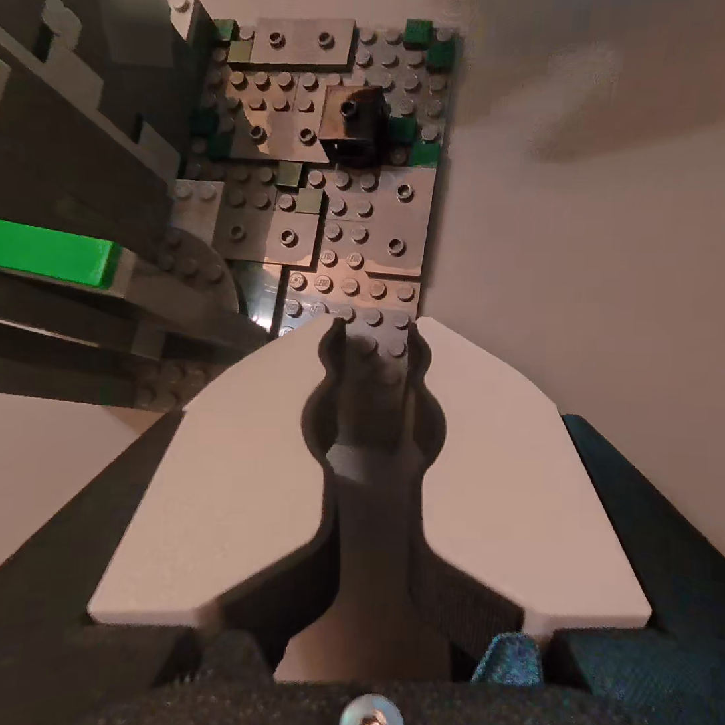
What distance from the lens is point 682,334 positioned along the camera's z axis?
0.136m

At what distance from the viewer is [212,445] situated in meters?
0.087

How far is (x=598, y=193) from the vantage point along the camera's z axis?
0.147 metres

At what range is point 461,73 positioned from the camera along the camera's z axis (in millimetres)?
162

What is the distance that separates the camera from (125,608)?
64 mm

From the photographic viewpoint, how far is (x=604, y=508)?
0.249 ft

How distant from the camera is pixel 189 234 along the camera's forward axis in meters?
0.162

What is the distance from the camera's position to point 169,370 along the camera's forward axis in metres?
0.157

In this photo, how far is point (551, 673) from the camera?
0.205 ft
